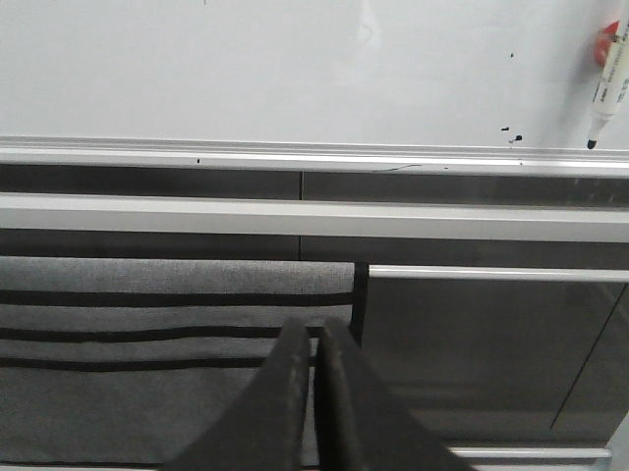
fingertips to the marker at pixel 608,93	26 cm
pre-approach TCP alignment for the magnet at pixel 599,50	right: 17 cm, up: 6 cm
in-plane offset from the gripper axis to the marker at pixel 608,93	right: 17 cm, up: 4 cm
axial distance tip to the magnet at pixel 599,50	20 cm
